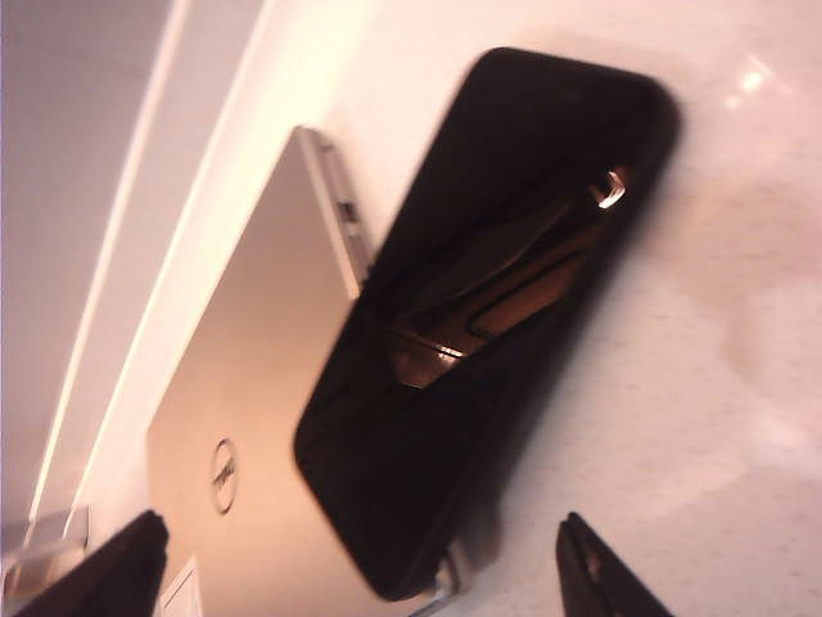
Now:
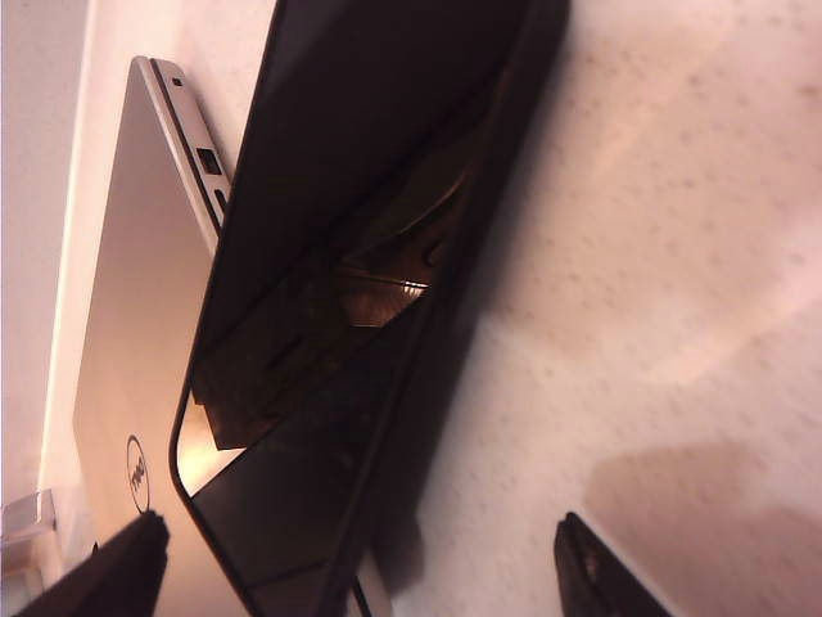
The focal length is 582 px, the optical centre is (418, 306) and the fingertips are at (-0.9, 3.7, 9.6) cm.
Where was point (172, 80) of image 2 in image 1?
[321, 147]
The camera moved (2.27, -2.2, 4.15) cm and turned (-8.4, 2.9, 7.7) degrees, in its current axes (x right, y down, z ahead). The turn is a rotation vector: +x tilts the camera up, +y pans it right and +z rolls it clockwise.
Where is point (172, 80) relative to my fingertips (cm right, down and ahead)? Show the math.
In image 1: (321, 147)
Lens distortion: small
Without the rotation = (321, 147) rotated by (8.4, -2.9, -7.7) degrees = (257, 66)
Parallax in x = 257 - 172 = 85 px
Pixels from centre = 257 - 418 = -161 px
Depth = (focal length * move right - pixels from centre * move ahead) / parallax = (582 * 2.27 - (-161) * 4.15) / 85 = (1321.14 - (-668.15)) / 85 = 1989.29 / 85 = 23.4 cm
Right of the camera = (x - centre x) * depth / focal length = (172 - 418) * 23.4 / 582 = -9.9 cm
Down from the camera = (y - centre y) * depth / focal length = (80 - 306) * 23.4 / 582 = -9.1 cm
Offset = (right, down, depth) - fingertips = (-9.9, -9.1, 23.4) - (-0.9, 3.7, 9.6) = (-9.0, -12.8, 13.8) cm
Is that point where the fingertips would close? no
